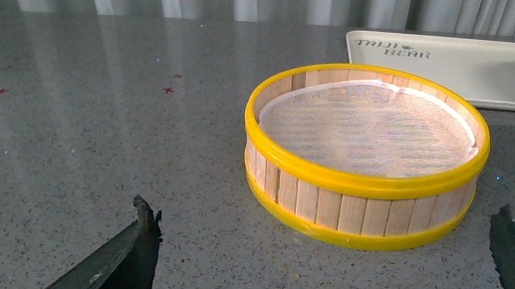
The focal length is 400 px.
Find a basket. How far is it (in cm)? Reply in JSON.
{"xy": [364, 208], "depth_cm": 28.4}
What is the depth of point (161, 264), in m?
0.28
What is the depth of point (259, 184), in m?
0.34
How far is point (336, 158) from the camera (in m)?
0.36
